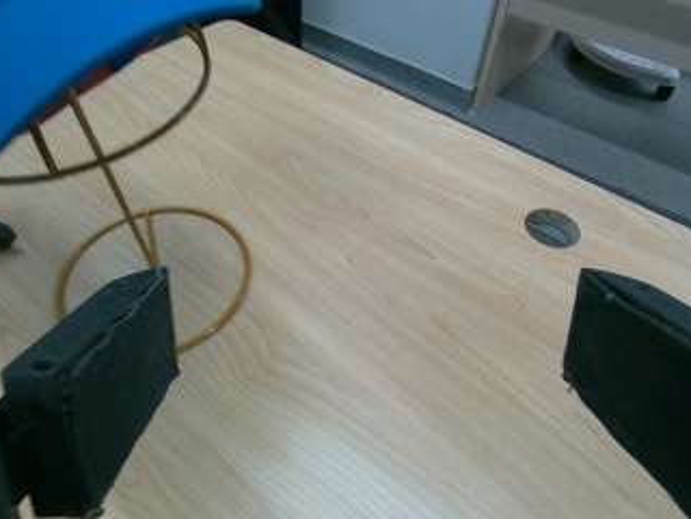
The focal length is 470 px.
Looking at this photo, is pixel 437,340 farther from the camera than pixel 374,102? No
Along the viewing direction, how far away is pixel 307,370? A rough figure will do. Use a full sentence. Pixel 307,370 sits 34 cm from the camera.
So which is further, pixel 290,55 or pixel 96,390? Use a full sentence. Depth comparison of pixel 290,55 and pixel 96,390: the farther is pixel 290,55.
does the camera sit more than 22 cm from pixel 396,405 Yes
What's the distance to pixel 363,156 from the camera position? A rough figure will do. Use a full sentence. From the lens, pixel 363,156 is about 50 cm away.
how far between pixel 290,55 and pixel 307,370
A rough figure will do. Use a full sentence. From pixel 290,55 to pixel 307,370 it is 46 cm.
